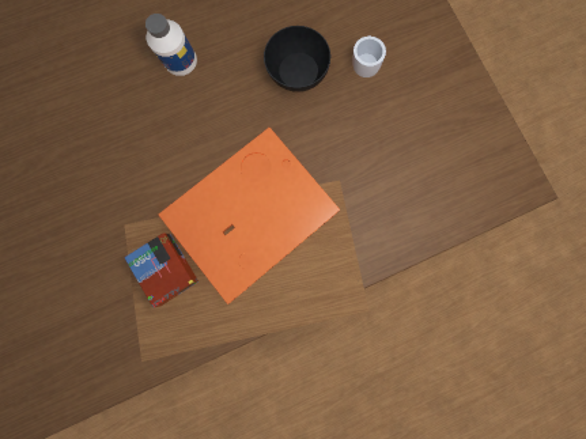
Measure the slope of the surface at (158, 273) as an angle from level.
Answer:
around 0°
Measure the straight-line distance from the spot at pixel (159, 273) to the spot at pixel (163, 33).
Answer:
around 33.7 centimetres
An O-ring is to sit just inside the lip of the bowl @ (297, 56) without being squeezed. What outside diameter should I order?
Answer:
around 9.8 centimetres
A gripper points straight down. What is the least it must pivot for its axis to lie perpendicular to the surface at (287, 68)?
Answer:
around 1°
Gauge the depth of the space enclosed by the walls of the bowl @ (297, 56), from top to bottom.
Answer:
around 4.9 centimetres
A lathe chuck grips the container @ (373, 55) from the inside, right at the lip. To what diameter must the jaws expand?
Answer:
around 4.0 centimetres
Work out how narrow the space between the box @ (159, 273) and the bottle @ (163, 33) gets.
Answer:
around 25.7 centimetres
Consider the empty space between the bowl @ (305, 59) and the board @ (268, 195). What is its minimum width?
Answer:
around 6.3 centimetres
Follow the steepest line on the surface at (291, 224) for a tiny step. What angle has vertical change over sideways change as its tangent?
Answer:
around 0°
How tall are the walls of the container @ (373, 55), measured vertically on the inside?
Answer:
around 4.2 centimetres
